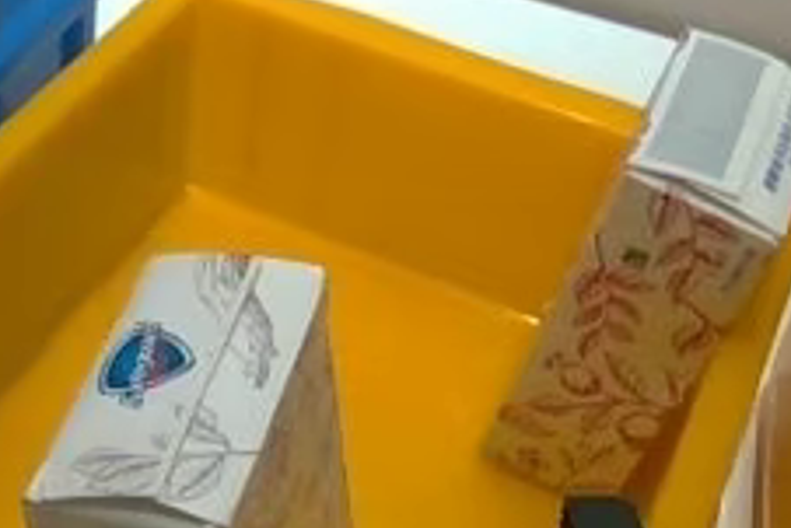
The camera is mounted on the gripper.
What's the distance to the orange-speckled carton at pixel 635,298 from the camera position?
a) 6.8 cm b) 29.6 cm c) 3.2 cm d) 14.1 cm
b

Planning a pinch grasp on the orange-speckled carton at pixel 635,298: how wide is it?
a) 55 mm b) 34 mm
b

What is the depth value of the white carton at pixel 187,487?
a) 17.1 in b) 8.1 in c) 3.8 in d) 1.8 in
b

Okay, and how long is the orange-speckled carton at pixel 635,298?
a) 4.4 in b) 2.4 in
a

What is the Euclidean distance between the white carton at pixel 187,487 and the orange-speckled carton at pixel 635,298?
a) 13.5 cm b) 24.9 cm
a

